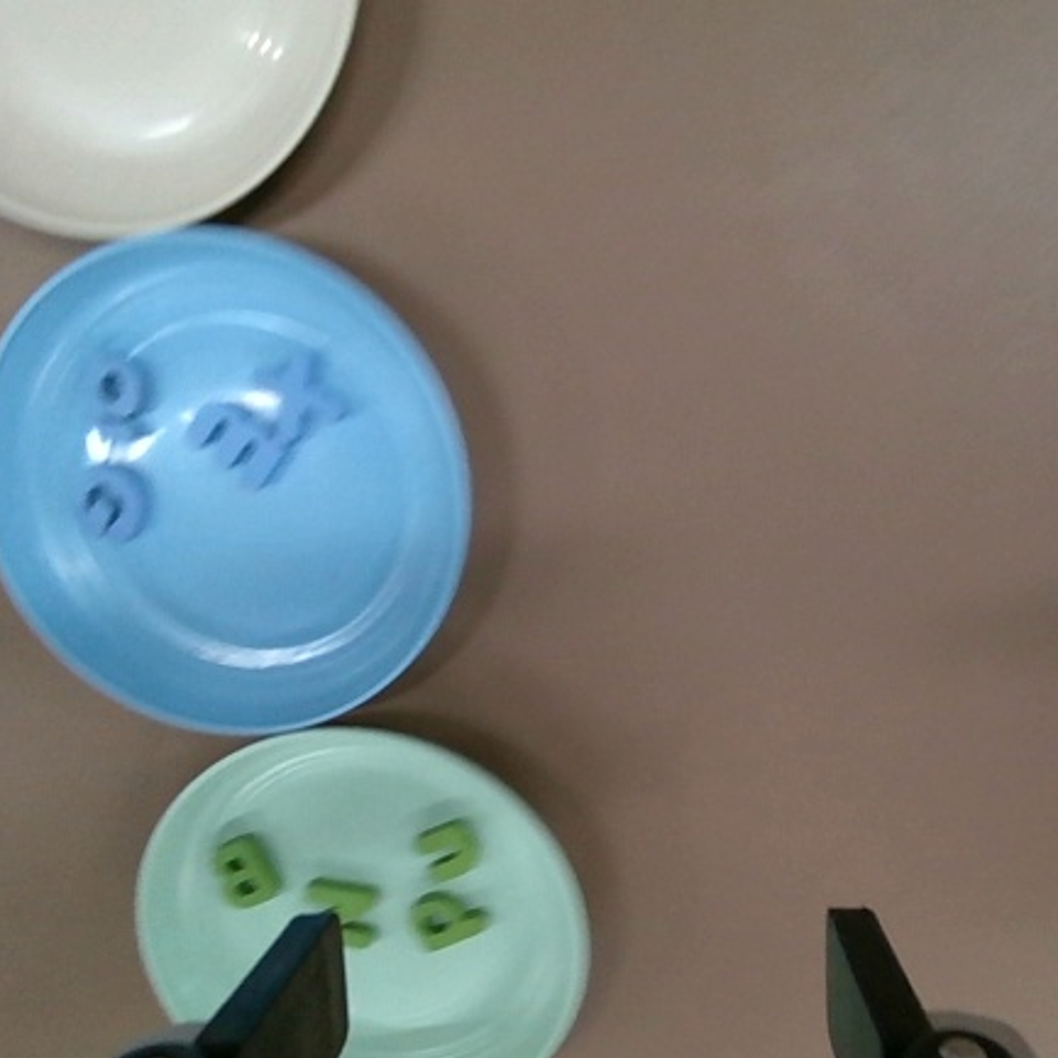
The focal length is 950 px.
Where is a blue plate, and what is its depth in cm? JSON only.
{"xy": [223, 482], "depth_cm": 38.9}
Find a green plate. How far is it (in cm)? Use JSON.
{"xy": [382, 829], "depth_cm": 42.2}
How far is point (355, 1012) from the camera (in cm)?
44.9
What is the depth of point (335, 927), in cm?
14.8
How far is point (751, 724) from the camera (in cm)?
40.7
